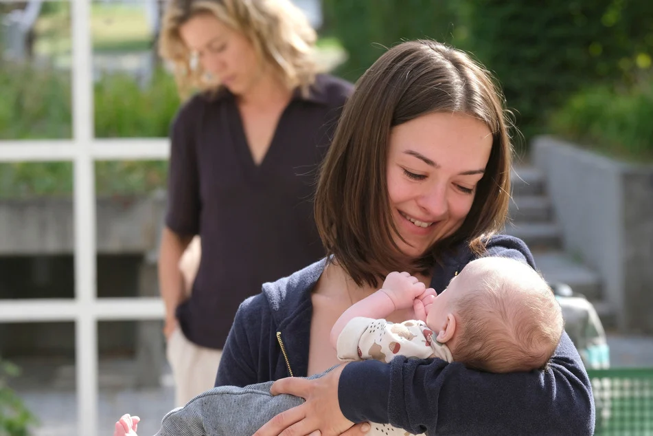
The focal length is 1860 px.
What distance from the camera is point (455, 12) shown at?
73.1 ft

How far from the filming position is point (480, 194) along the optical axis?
3670 mm

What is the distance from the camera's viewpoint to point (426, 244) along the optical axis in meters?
3.66

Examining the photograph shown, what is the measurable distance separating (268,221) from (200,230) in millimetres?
403

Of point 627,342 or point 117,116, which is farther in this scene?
point 627,342

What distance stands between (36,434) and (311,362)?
267 inches

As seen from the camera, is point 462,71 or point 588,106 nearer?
point 462,71

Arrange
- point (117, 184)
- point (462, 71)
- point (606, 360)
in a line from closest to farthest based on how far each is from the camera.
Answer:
point (462, 71) < point (606, 360) < point (117, 184)

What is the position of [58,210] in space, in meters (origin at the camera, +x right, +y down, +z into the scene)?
(-1.44, -0.04, 9.97)

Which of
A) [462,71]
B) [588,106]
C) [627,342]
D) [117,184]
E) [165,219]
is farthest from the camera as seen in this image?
[588,106]

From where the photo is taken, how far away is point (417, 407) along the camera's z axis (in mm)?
2988

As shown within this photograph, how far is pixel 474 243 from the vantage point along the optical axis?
3.51 metres

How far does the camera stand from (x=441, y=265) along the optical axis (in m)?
3.59

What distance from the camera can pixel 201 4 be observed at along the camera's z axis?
5.89 metres

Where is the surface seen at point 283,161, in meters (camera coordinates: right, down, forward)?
(-0.13, -0.17, 5.71)

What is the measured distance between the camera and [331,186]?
3775 mm

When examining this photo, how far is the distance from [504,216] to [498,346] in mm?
649

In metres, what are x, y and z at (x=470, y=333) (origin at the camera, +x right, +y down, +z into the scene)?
(0.25, 0.20, 3.18)

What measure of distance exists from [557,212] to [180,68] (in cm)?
986

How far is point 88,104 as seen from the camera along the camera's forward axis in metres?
7.75

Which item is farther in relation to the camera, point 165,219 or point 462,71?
point 165,219

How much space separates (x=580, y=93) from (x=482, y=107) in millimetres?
15480

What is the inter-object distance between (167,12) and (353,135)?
2.59 m
